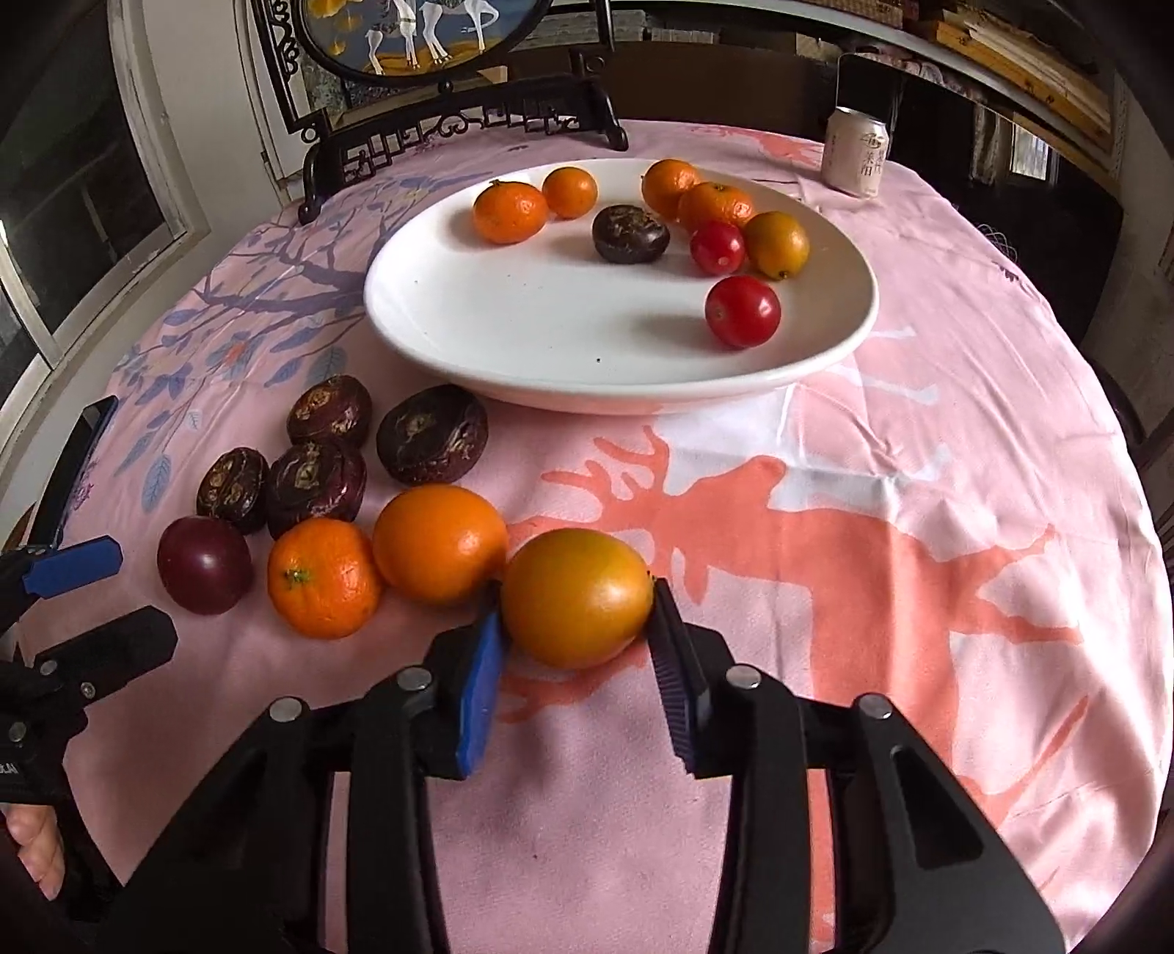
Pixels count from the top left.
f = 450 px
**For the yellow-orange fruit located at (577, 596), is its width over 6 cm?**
No.

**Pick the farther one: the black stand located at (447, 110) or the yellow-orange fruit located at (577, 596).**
The black stand.

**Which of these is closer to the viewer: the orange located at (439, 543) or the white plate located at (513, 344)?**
The orange.

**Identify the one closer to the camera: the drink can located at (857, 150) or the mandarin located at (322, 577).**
The mandarin.

